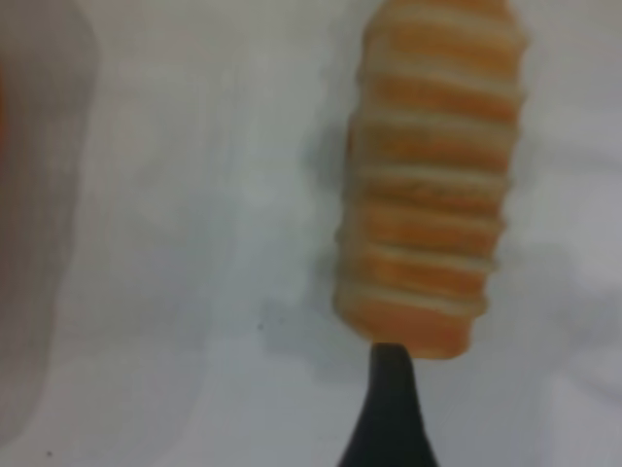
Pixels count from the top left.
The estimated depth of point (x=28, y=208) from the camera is 24.8 cm.
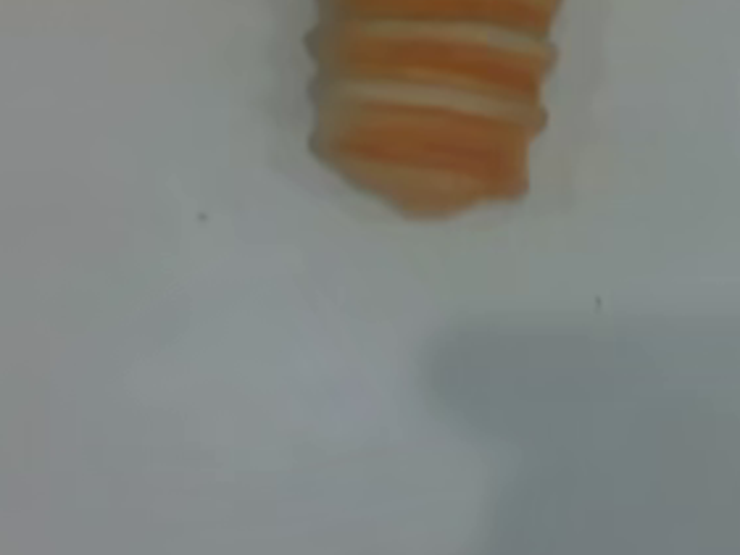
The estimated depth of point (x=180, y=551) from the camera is 41.1 cm.
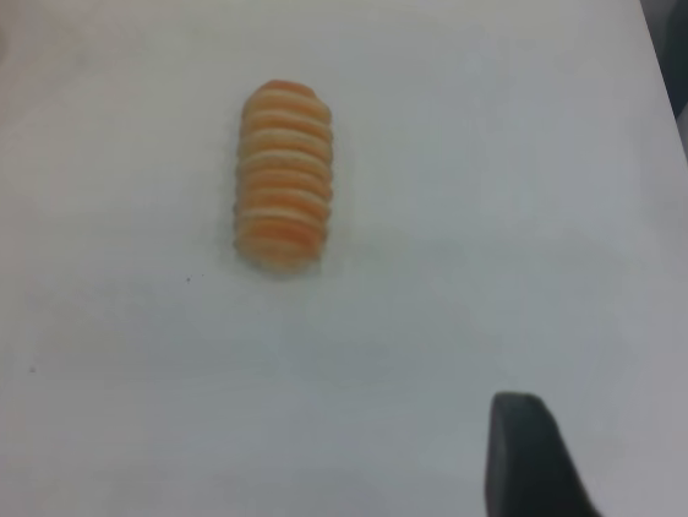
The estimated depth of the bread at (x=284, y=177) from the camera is 46.8 cm.
